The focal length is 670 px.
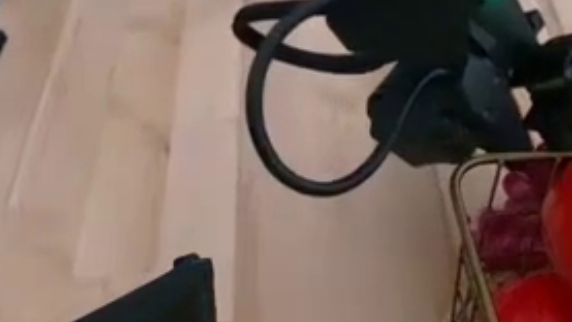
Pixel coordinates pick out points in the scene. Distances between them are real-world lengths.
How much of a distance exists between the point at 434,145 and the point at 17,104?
0.319 meters

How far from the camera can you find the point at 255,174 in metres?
0.457

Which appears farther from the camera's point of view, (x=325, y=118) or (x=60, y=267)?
(x=325, y=118)

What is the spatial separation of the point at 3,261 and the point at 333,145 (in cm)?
21.5

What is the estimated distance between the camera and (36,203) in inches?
17.31

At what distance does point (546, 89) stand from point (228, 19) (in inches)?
13.05

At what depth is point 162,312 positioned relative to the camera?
88mm

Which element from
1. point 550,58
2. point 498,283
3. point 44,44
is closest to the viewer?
point 550,58

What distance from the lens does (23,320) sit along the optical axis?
0.383 meters

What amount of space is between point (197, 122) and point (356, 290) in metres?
0.174

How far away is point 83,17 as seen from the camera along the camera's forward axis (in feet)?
1.868

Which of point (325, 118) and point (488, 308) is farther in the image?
point (325, 118)

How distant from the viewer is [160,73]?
0.524m

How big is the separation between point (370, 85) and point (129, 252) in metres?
0.221

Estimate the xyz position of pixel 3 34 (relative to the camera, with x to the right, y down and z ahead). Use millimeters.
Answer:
(-209, -96, 544)

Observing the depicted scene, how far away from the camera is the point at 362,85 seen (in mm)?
520

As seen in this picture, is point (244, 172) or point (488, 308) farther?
point (244, 172)

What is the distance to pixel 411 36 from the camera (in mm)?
266

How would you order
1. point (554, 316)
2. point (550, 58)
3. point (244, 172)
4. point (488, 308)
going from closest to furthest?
point (488, 308)
point (554, 316)
point (550, 58)
point (244, 172)

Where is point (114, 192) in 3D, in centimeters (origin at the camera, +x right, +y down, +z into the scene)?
(-10.5, 2.0, 44.5)

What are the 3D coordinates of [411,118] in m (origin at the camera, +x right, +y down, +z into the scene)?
(0.058, -0.019, 0.302)

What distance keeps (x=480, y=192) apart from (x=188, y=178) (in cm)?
19.5

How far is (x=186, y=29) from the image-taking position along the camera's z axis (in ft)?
1.848
